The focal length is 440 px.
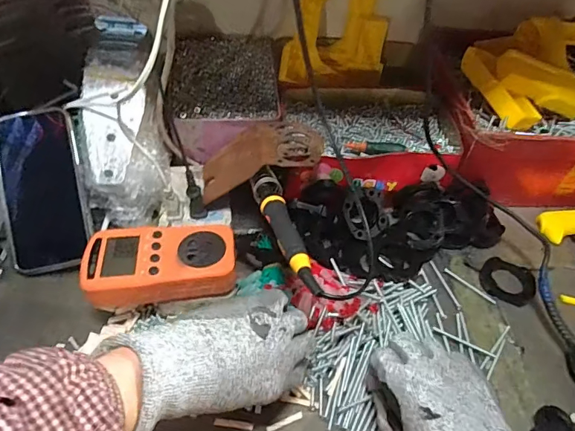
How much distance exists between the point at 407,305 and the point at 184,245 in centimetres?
22.4

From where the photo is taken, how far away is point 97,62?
47.2 cm

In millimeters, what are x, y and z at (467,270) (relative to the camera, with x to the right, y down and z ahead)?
(201, 61, 479)

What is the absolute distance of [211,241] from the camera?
41.0 cm

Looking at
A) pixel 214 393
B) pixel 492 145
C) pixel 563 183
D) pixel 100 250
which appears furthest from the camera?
pixel 563 183

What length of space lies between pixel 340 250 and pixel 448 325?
0.136 meters

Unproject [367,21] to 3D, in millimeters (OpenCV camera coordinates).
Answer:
(112, -271, 612)

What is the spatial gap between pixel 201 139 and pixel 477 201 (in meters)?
0.333

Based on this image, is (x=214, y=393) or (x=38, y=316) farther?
(x=38, y=316)

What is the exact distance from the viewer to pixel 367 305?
42.7cm

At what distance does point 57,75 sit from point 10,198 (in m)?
0.174

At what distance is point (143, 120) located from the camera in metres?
0.470

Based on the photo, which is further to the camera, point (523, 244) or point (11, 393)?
point (523, 244)

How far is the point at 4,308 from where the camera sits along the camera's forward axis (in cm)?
42.6

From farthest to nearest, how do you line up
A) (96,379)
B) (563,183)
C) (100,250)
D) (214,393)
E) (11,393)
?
(563,183), (100,250), (214,393), (96,379), (11,393)

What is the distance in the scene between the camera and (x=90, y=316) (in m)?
0.428

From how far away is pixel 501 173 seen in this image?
51.3cm

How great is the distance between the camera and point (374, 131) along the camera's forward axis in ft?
1.855

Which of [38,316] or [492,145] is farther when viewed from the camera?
[492,145]

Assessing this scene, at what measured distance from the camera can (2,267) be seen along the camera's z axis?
461mm

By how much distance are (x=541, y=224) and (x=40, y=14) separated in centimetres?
65.9

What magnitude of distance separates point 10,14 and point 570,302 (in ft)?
2.265

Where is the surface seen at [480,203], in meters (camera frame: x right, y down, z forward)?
(0.228, -0.014, 0.507)
